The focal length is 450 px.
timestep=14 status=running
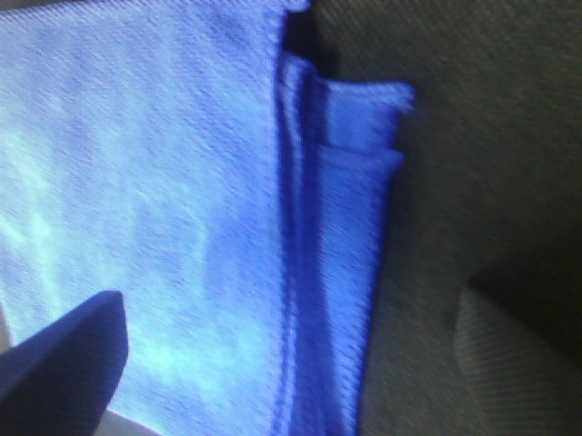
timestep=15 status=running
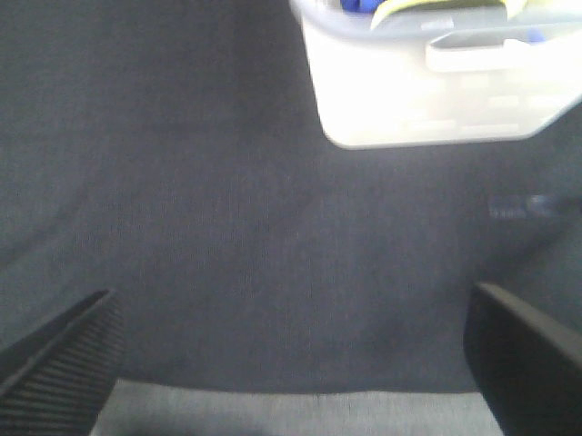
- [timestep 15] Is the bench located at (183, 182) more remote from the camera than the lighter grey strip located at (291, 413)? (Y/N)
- Y
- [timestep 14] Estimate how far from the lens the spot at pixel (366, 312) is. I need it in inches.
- Somewhere near 5 in.
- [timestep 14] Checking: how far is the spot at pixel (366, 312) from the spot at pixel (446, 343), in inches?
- Roughly 1 in.
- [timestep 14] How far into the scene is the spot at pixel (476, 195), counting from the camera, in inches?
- Approximately 4 in.
